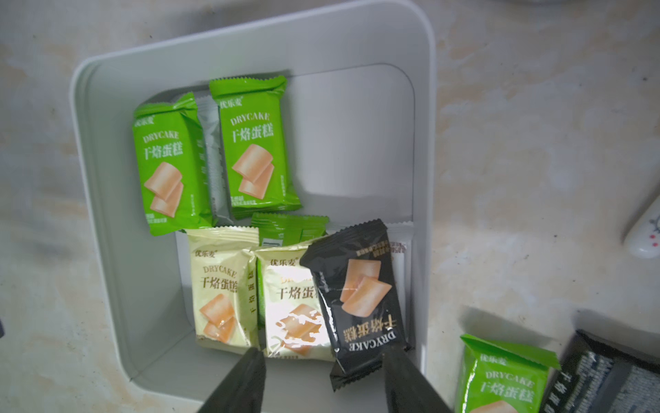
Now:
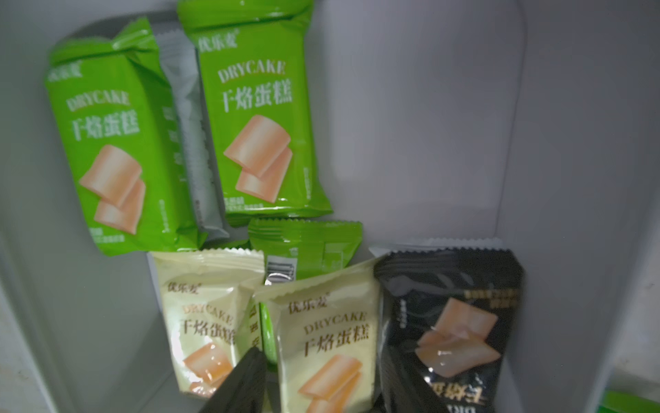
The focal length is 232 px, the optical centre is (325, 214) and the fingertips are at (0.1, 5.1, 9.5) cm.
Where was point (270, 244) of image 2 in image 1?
[266, 231]
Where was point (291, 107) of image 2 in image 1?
[273, 139]
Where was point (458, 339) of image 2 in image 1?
[362, 285]
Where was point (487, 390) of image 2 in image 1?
[394, 313]
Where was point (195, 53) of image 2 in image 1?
[217, 109]
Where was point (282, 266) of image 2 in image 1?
[272, 244]
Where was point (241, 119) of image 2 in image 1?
[243, 146]
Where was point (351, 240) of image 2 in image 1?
[319, 228]
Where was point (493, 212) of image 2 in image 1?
[408, 203]
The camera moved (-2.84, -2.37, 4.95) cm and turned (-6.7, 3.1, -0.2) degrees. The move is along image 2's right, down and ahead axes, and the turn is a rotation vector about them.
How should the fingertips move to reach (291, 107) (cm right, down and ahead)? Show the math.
Match in image 1: (273, 139)
Lens distortion: small
Corrected for the turn = (273, 139) rotated by (6.7, -3.1, 0.2) degrees = (257, 106)
Parallax in x = 257 - 291 = -34 px
Pixels from centre = 257 - 325 = -68 px
Depth = (focal length · move right - pixels from centre · move ahead) / parallax = (232 · (-2.84) - (-68) · 4.95) / (-34) = (-658.88 - (-336.6)) / (-34) = -322.28 / (-34) = 9.5 cm
Right of the camera ≈ -1.4 cm
Down from the camera ≈ -4.1 cm
From the fingertips = (right, down, depth) - fingertips = (-1.4, -4.1, 9.5) - (0.1, 5.1, 9.5) = (-1.5, -9.2, 0.0) cm
Between the fingers? no
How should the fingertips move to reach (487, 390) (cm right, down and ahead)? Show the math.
Match in image 1: (394, 313)
Lens distortion: small
Corrected for the turn = (394, 313) rotated by (6.7, -3.1, 0.2) degrees = (378, 281)
Parallax in x = 378 - 487 = -109 px
Pixels from centre = 378 - 325 = 53 px
Depth = (focal length · move right - pixels from centre · move ahead) / parallax = (232 · (-2.84) - 53 · 4.95) / (-109) = (-658.88 - 262.35) / (-109) = -921.23 / (-109) = 8.5 cm
Right of the camera ≈ 5.9 cm
Down from the camera ≈ 6.0 cm
From the fingertips = (right, down, depth) - fingertips = (5.9, 6.0, 8.5) - (0.1, 5.1, 9.5) = (5.8, 0.9, -1.0) cm
Between the fingers? no
